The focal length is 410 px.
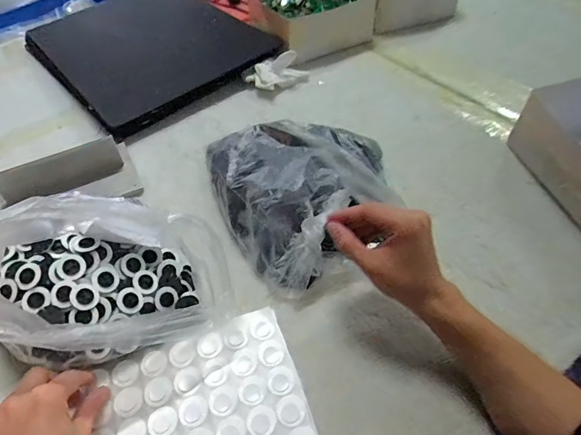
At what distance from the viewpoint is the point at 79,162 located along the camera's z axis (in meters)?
0.595

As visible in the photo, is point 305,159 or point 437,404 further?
point 305,159

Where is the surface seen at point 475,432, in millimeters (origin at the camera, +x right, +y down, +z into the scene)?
(175, 206, 406)

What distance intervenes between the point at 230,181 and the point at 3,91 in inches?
23.81

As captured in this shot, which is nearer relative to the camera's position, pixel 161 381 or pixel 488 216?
pixel 161 381

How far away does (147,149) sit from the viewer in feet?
2.208

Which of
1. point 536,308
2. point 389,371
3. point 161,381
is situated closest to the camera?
point 161,381

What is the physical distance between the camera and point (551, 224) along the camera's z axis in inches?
22.27

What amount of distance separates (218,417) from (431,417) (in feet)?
0.679

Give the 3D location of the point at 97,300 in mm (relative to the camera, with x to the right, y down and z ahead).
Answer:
(-192, 83, 398)

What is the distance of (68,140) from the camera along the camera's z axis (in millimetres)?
712

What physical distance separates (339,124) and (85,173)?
0.416 m

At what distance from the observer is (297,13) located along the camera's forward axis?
781 mm

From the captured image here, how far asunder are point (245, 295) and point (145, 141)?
0.348m

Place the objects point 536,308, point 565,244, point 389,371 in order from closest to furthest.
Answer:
point 389,371 < point 536,308 < point 565,244

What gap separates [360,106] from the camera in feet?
2.580

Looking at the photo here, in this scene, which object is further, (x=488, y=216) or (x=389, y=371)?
(x=488, y=216)

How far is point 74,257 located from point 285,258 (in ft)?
0.756

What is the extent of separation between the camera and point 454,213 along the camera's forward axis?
57.2 cm

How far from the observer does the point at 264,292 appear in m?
0.501

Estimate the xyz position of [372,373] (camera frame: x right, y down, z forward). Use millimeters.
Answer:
(86, 165, 442)

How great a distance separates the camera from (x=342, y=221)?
417 millimetres
